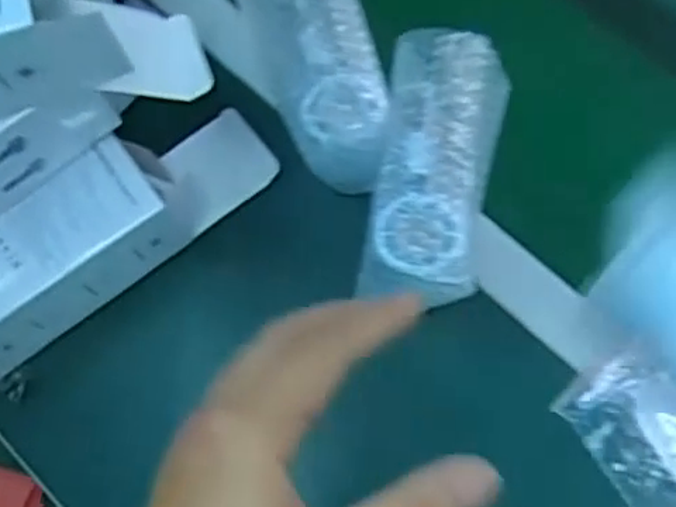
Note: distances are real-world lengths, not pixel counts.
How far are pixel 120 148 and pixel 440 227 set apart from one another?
216mm

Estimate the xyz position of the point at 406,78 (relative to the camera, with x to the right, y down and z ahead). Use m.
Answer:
(0.048, -0.122, 0.584)

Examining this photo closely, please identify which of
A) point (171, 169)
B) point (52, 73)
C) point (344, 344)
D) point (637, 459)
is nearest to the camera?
point (344, 344)

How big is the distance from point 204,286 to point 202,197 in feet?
0.210

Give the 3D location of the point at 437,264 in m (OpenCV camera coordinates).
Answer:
(0.061, 0.006, 0.516)

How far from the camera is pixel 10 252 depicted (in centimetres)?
53.8

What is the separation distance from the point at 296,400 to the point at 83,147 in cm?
33.9

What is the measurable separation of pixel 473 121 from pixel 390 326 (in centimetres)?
29.8

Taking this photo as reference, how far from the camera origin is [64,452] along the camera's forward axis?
0.610 meters

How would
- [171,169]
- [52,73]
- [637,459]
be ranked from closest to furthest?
[52,73]
[637,459]
[171,169]

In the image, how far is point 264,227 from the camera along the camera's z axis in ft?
2.007

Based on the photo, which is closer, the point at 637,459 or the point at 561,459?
the point at 637,459

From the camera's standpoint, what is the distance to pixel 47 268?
53.7cm

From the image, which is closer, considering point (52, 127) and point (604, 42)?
point (52, 127)

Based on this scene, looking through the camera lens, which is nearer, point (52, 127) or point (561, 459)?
point (52, 127)

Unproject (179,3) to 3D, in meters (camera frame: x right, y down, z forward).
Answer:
(-0.120, -0.189, 0.641)

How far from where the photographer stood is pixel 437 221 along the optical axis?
53.1cm

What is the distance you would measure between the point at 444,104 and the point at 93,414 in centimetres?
33.2

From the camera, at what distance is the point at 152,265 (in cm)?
58.6

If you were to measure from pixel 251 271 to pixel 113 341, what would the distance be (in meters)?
0.109

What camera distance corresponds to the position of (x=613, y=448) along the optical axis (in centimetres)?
52.2

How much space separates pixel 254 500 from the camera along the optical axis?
0.827 ft

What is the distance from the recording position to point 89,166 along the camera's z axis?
55.5 cm
